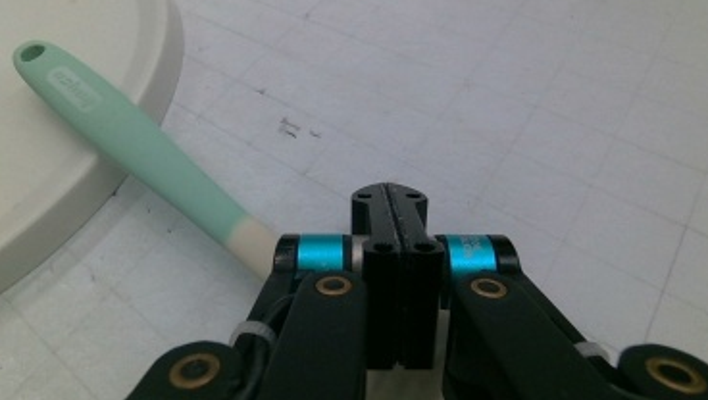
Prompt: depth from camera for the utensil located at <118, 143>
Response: About 11.9 cm

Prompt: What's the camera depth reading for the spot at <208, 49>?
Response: About 16.3 cm

